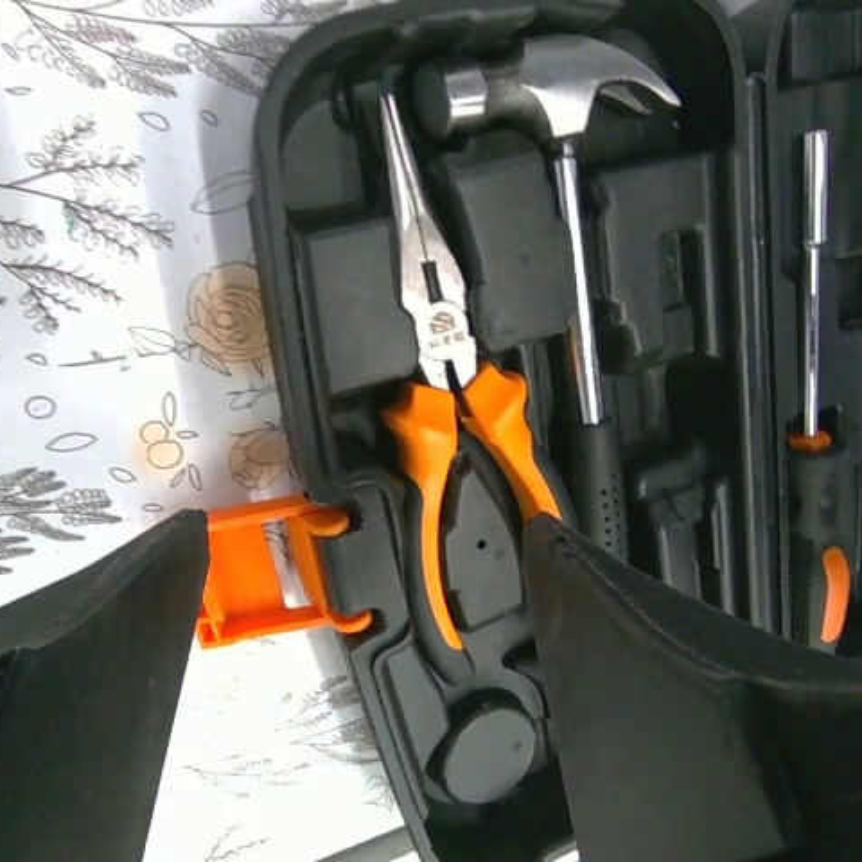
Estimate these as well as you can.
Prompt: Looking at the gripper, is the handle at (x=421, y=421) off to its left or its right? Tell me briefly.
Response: Confirmed: right.

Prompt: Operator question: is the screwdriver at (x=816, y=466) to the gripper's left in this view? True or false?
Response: false

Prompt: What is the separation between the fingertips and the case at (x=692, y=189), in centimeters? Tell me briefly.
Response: 14.0 centimetres away.

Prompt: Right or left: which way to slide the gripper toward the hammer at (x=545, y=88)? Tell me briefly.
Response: Hmm, right.

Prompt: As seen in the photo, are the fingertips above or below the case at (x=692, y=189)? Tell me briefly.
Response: The fingertips appear below the case at (x=692, y=189) in the photo.

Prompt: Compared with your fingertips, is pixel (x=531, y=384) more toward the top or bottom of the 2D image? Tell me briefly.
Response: Pixel (x=531, y=384) is nearer the top of the 2D image than the fingertips.

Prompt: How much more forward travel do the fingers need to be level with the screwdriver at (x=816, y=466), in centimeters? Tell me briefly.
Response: Roughly 6.7 centimetres ahead of the tips.

